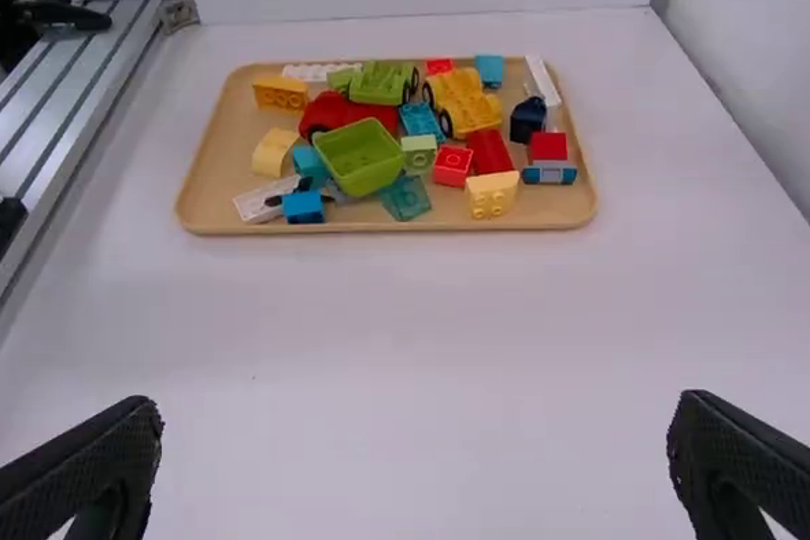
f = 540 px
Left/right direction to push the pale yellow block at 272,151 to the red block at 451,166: right.
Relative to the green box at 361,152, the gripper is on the right.
